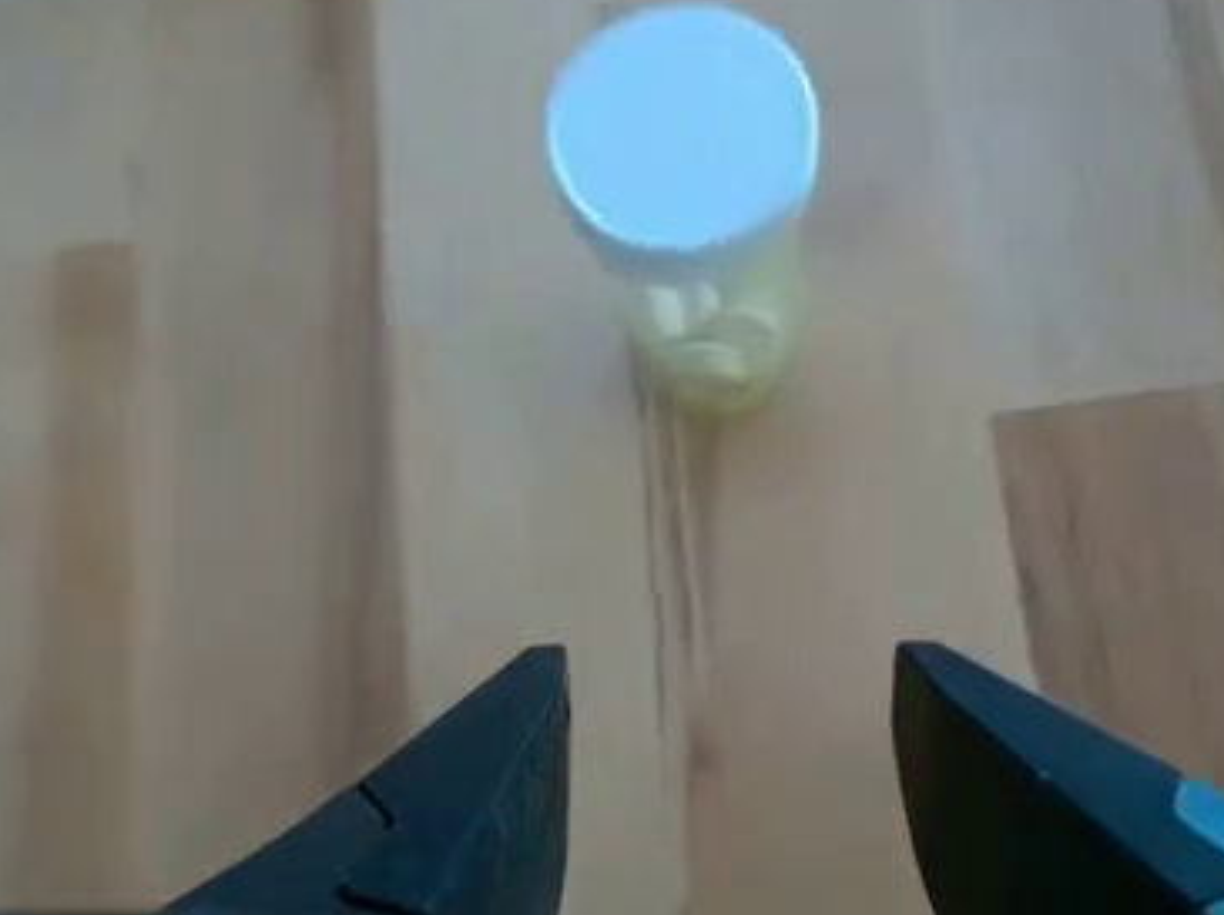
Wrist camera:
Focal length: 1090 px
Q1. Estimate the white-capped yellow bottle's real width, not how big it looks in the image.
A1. 22 mm

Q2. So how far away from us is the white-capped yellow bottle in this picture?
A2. 103 mm

